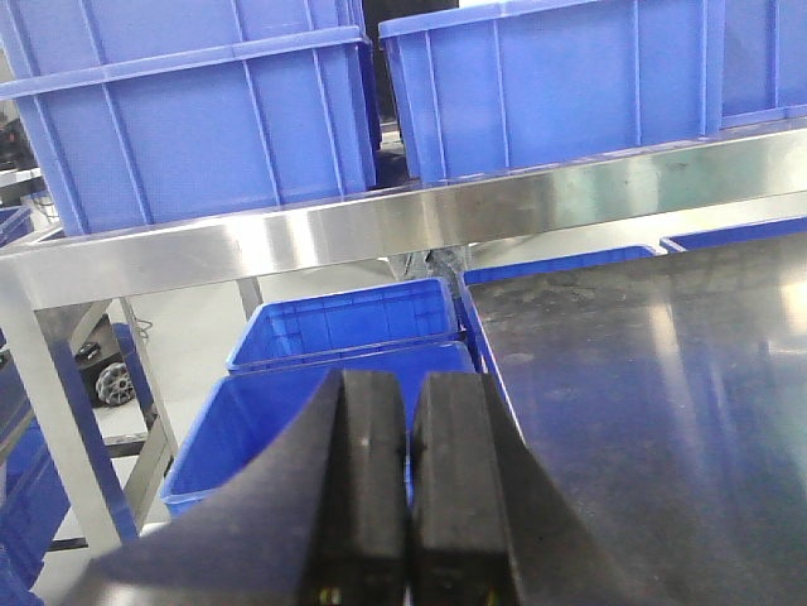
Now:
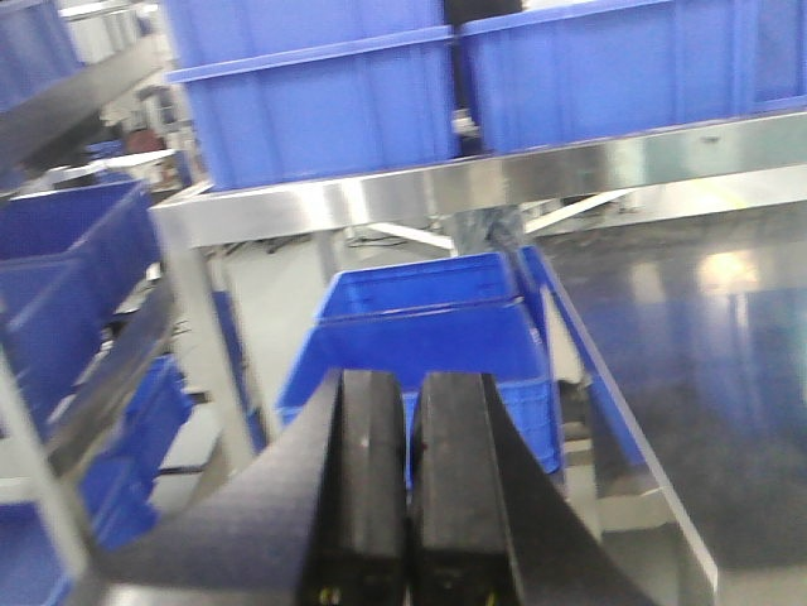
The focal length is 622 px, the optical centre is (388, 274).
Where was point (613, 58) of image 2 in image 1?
[559, 67]
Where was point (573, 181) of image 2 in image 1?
[515, 218]
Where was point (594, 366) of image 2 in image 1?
hidden
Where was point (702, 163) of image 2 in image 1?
[669, 194]
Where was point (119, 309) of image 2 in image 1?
out of view
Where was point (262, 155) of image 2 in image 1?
[126, 189]
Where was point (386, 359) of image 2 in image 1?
hidden
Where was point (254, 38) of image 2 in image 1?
[105, 40]
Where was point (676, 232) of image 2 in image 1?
[641, 281]
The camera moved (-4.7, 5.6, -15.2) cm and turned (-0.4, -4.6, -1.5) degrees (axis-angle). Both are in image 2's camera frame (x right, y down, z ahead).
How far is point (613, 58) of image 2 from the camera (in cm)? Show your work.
Match in image 1: (559, 67)
Lens distortion: small
With the camera's turn undone = (559, 67) rotated by (0.4, 4.6, 1.5) degrees = (620, 62)
Parallax in x = 620 - 613 = 7 px, too small to triangulate
Depth ≈ 75.2 cm
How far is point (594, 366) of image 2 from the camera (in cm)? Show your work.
Match in image 1: hidden, so can't triangulate
Depth ≈ 45.5 cm
